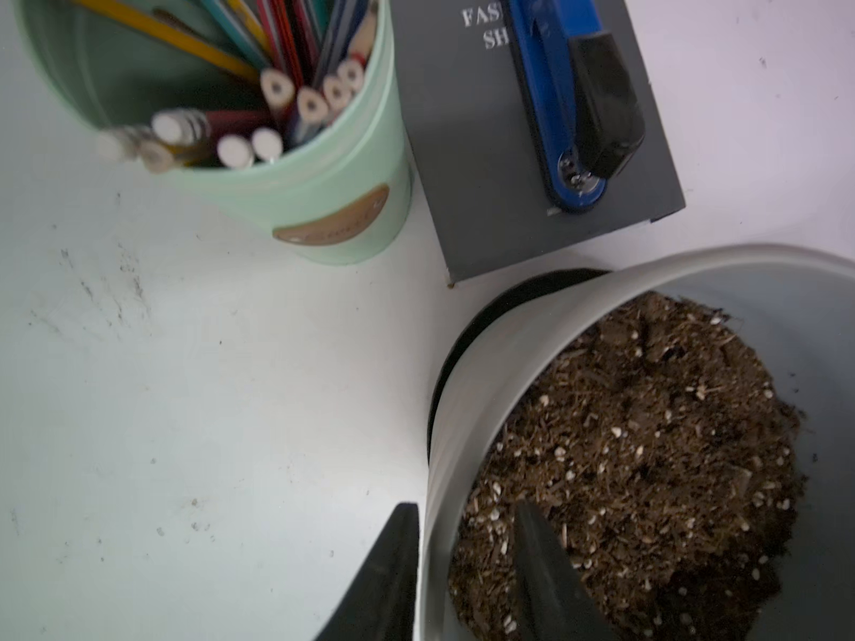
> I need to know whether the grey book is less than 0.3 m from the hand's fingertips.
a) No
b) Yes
b) Yes
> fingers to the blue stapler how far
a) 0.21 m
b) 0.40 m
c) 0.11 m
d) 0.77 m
a) 0.21 m
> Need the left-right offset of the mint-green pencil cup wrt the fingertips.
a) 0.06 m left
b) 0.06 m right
a) 0.06 m left
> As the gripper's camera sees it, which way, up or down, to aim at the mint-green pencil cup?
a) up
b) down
a) up
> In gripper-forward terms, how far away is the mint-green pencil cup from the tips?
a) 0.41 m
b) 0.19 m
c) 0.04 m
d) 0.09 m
d) 0.09 m
